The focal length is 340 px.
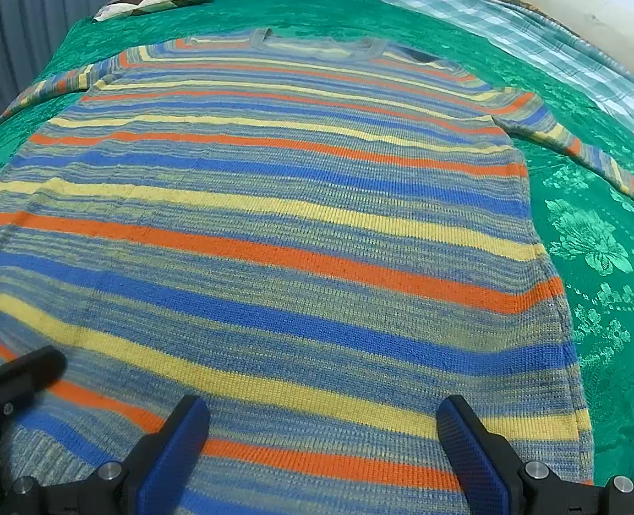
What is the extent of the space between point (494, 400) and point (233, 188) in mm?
141

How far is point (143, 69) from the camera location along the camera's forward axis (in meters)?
0.303

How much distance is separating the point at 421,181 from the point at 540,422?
12.3 centimetres

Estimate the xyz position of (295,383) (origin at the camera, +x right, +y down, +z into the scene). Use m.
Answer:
(-0.007, 0.038, 0.098)

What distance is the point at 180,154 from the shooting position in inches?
7.04

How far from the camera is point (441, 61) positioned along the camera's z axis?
36.8 cm

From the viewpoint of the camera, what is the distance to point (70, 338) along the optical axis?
10.2cm

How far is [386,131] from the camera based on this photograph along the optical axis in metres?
0.208

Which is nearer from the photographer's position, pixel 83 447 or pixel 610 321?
pixel 83 447

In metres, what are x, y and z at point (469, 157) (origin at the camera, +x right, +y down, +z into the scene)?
(0.089, -0.063, 0.183)

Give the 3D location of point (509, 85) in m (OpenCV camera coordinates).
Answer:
(0.287, -0.275, 0.410)

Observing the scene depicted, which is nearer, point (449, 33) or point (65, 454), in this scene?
point (65, 454)

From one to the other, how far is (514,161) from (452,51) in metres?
0.452

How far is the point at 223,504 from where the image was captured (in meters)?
0.071

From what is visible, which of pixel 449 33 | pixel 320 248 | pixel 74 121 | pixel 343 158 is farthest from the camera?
pixel 449 33

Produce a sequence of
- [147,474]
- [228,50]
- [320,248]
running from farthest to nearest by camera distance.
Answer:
[228,50] > [320,248] > [147,474]

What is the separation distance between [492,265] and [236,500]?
0.125 m

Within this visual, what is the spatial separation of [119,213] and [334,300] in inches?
4.40

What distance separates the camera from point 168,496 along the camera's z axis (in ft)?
0.212

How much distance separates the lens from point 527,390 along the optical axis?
93mm

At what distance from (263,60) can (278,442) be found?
35.2cm

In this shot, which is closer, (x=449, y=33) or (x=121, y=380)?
(x=121, y=380)

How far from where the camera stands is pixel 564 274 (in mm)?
125
